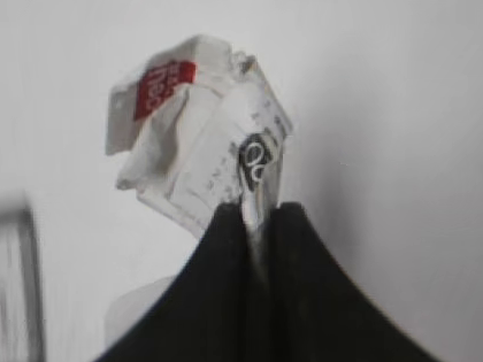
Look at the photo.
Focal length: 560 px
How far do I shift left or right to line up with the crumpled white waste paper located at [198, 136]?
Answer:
Left 0.6 inches.
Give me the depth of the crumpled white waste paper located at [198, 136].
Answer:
Approximately 5.4 inches.
